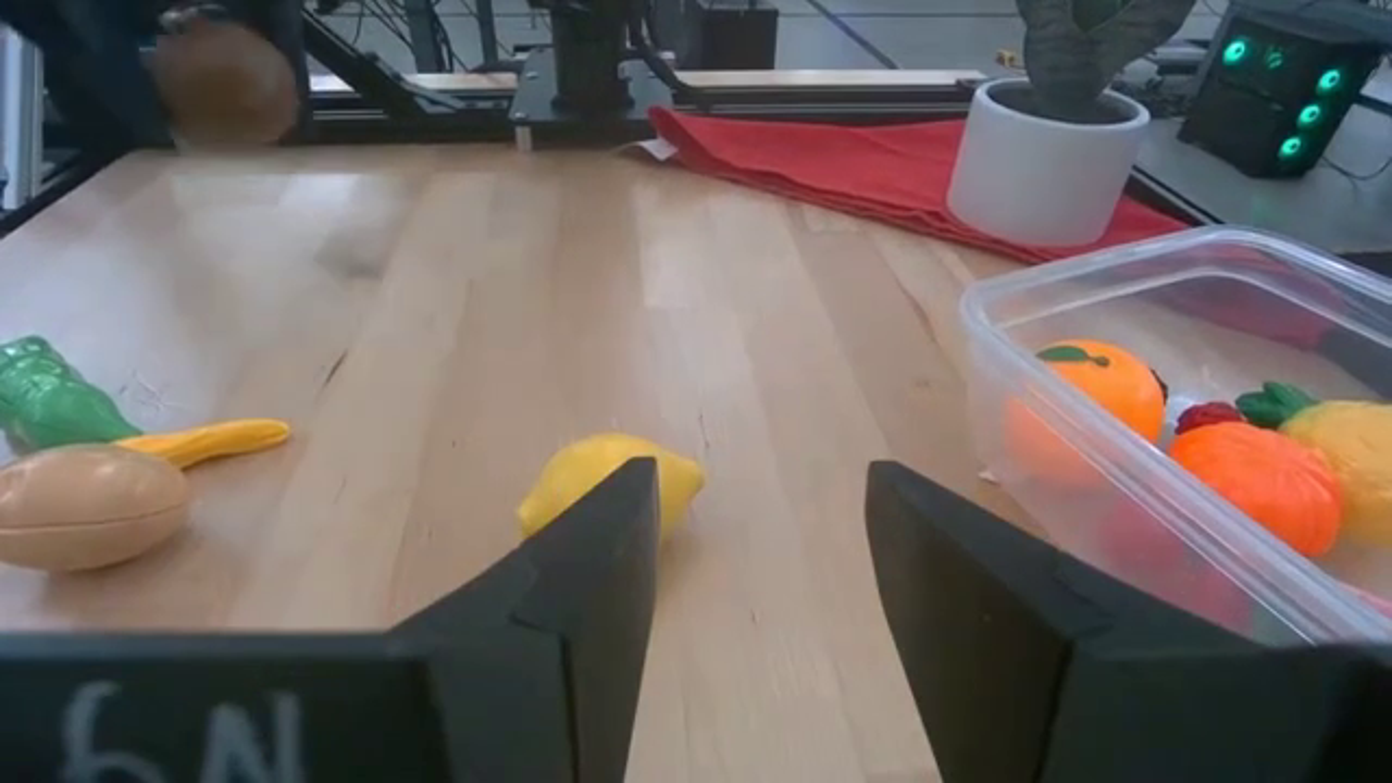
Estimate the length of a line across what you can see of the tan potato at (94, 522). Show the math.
True size ≈ 3.8 cm
Edges: (94, 446), (94, 566)
Size in the image = 566 - 446 = 120 px
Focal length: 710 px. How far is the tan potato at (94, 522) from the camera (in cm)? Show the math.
Distance = focal length × true size / size in the image = 710 × 3.8 / 120 = 22.5 cm
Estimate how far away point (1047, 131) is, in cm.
38.9
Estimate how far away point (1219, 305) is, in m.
0.32
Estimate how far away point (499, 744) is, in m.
0.04
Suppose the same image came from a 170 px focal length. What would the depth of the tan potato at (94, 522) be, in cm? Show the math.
Distance = focal length × true size / size in the image = 170 × 3.8 / 120 = 5.4 cm
